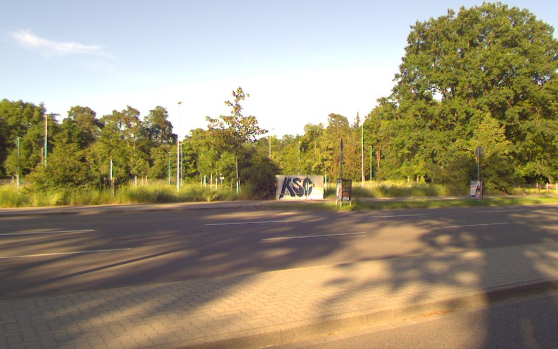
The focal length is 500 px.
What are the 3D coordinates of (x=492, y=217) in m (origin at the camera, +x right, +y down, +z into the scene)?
(6.70, 1.31, 15.73)

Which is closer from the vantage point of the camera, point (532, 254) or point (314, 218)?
point (532, 254)

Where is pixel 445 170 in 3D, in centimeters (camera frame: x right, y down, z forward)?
(1261, -28, 3788)

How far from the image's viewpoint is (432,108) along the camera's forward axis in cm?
5341

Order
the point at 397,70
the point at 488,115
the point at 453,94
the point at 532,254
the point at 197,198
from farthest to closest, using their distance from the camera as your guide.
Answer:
the point at 397,70 > the point at 453,94 > the point at 488,115 > the point at 197,198 > the point at 532,254

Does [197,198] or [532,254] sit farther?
[197,198]

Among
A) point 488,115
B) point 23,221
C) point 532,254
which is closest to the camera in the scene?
point 532,254

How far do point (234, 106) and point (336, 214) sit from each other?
14.2m

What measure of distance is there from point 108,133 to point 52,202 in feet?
16.8

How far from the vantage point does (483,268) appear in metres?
6.88

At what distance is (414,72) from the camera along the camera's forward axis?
60970 mm

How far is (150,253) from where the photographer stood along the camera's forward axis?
8.76m

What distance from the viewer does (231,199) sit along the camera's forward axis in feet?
78.6

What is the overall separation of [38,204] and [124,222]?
8558mm

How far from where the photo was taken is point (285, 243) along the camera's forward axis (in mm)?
9943

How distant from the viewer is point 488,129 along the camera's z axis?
4279 cm

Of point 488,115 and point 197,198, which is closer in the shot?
point 197,198

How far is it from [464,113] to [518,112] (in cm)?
596

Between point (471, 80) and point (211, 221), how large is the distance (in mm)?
41268

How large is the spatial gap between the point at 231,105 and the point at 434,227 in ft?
59.1

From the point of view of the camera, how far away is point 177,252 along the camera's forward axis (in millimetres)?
8798

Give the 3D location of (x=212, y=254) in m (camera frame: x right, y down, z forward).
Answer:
(-1.16, 1.34, 8.64)

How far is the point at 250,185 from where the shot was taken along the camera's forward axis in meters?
28.0
